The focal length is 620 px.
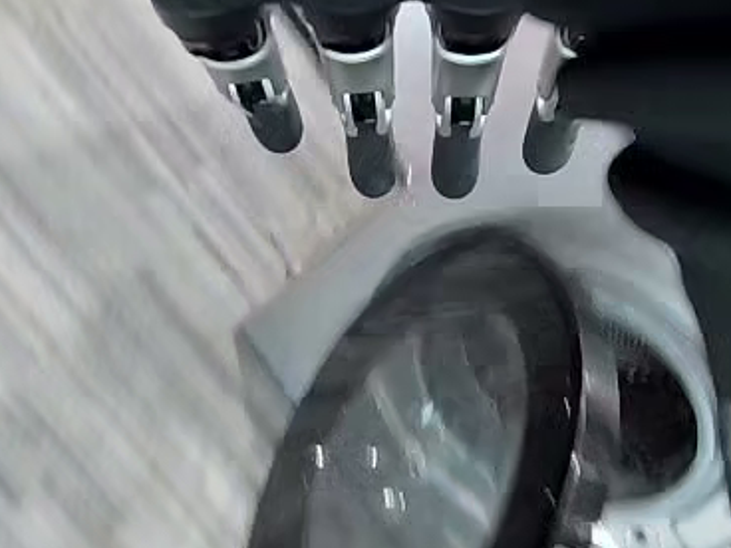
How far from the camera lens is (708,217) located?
0.06 meters

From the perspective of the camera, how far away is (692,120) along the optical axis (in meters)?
0.06

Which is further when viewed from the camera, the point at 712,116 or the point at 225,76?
the point at 225,76

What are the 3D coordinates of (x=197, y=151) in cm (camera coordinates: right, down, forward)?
(-27.5, -20.1, 106.1)

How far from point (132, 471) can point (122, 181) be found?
1.376 ft

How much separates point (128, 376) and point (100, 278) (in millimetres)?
141

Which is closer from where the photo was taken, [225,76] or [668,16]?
[668,16]

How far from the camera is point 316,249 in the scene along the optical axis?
1.12m

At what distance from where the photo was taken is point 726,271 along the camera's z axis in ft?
0.21

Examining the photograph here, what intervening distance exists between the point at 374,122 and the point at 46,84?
95.4 cm

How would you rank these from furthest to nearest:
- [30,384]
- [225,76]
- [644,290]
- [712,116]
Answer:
[30,384] > [644,290] > [225,76] > [712,116]

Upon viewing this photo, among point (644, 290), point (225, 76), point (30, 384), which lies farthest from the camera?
point (30, 384)

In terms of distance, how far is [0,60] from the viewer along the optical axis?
3.069 ft

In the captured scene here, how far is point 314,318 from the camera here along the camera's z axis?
820 millimetres

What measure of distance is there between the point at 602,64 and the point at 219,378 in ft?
2.96

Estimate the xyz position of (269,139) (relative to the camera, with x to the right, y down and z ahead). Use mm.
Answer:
(-25, -35, 167)

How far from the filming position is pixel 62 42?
39.43 inches

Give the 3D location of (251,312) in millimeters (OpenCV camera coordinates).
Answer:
(-177, 62, 996)

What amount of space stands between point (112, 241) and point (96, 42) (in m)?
0.35

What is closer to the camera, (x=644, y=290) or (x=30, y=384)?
(x=644, y=290)

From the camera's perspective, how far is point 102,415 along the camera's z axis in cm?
81.8

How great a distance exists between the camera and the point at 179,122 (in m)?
1.06
